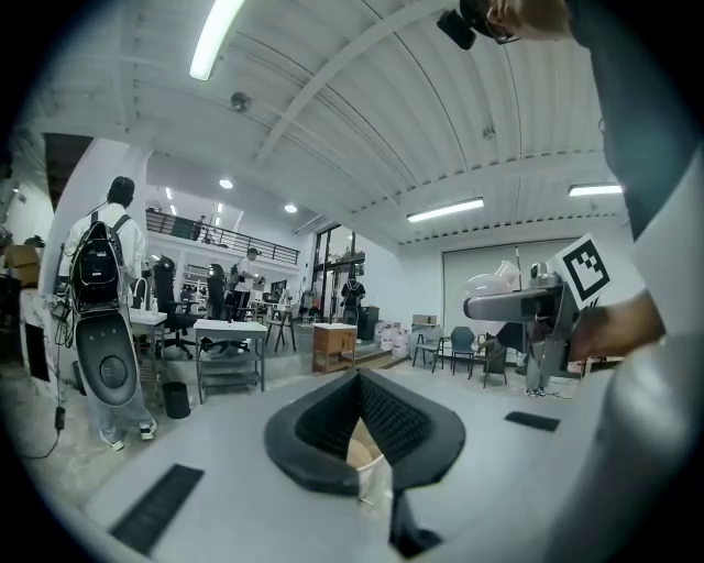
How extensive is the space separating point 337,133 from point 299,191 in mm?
1042

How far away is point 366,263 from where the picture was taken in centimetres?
518.0

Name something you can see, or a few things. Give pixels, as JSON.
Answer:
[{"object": "container", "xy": [497, 289]}]

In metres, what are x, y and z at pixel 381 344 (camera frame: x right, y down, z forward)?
(0.623, 1.385, 3.514)

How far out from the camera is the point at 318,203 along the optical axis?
249.5cm

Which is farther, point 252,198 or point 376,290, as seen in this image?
point 252,198

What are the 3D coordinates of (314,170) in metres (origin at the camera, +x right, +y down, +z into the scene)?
(-0.540, -1.552, 2.022)

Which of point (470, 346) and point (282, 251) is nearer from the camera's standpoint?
point (470, 346)

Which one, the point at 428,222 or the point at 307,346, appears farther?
the point at 428,222

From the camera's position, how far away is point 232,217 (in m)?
5.973

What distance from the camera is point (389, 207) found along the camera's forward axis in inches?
101.33

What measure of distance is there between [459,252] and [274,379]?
4.451 metres

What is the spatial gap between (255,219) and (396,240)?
6112 mm

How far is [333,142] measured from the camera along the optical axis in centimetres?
155.2

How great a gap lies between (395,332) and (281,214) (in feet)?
22.324

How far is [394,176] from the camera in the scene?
6.735ft

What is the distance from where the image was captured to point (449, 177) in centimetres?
185.4

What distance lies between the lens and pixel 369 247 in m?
5.194
